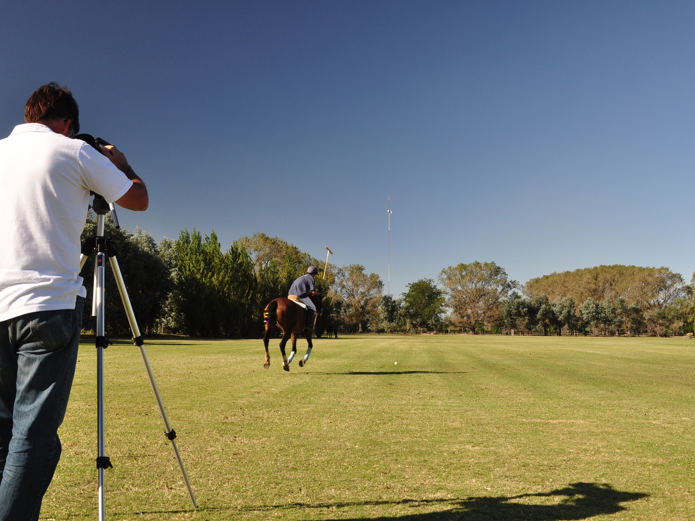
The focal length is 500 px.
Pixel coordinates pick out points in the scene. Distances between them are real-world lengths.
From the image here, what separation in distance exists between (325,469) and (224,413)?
11.0ft

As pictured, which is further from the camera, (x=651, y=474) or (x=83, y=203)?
(x=651, y=474)

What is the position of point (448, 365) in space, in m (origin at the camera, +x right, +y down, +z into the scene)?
(3.69, 3.86, 18.25)

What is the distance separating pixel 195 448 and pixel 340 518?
2.52 m

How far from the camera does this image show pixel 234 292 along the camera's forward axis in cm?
6078

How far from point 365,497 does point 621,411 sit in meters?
6.82

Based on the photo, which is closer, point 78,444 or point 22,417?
point 22,417

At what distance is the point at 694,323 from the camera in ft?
221

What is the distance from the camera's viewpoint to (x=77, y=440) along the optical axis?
5.81m

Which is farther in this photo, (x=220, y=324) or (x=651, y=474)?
(x=220, y=324)

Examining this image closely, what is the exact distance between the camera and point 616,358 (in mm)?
24551

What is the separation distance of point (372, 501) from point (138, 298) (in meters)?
48.4

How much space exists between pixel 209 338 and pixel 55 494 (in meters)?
52.4

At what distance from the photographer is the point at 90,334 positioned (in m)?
53.1

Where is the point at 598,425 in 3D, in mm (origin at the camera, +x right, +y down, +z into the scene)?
(3809, 2511, 7626)

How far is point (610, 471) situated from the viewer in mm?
5219

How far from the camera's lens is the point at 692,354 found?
99.2 feet

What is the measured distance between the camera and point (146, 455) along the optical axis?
17.5 ft

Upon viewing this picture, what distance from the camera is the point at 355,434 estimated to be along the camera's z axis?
6.60 meters

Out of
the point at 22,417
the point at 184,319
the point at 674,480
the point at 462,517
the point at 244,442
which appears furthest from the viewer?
the point at 184,319

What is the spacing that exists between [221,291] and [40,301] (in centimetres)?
5849

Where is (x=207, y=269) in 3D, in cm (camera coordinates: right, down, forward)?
(-1681, 116, 5931)

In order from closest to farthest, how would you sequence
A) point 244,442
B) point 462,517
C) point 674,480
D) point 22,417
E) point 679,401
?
point 22,417 < point 462,517 < point 674,480 < point 244,442 < point 679,401
